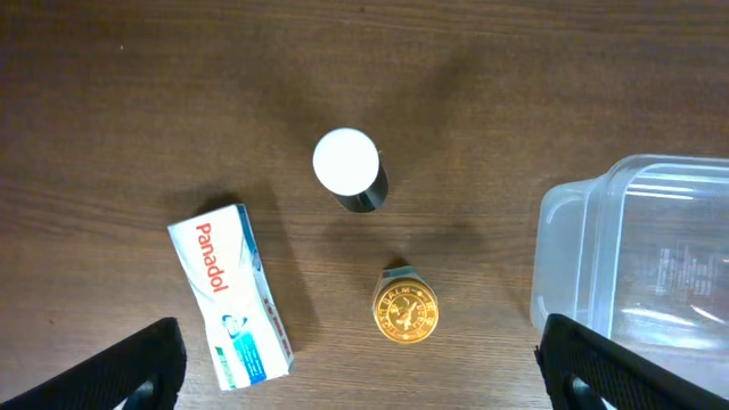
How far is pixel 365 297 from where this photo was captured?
0.911 ft

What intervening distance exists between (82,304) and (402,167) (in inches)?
10.57

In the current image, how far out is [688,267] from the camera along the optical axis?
10.66 inches

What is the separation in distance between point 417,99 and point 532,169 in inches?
3.94

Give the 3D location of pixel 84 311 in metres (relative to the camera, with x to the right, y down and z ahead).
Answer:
(-0.217, 0.082, 0.284)

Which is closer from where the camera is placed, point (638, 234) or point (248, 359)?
point (248, 359)

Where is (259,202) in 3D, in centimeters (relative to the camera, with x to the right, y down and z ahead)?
(-8.0, -0.3, 28.0)

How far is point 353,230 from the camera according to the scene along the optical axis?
278 mm

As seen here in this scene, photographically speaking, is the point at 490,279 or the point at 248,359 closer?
the point at 248,359

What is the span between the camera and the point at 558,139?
0.274 meters

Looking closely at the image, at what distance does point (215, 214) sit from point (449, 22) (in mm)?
221

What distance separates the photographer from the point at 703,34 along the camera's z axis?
0.271 m

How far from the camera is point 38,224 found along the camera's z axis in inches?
11.21

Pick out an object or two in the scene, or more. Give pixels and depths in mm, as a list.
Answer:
- Panadol box [228,298]: 247 mm
- gold-lidded jar [406,310]: 225 mm

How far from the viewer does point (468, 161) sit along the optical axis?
0.905ft

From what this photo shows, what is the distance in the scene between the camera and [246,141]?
28.1cm

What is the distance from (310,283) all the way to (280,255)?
1.20 inches
